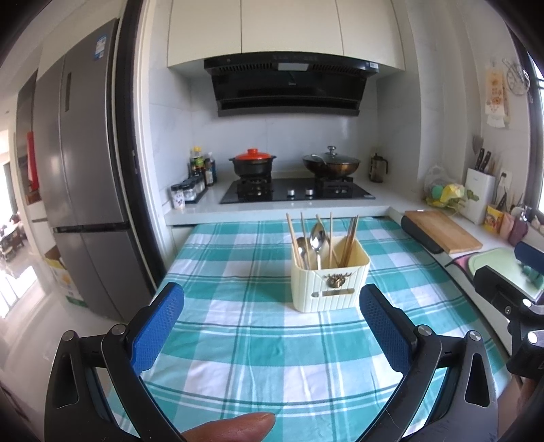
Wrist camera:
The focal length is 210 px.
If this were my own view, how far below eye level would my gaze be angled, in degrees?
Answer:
25 degrees
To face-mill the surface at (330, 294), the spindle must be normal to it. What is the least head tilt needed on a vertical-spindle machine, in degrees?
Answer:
90 degrees
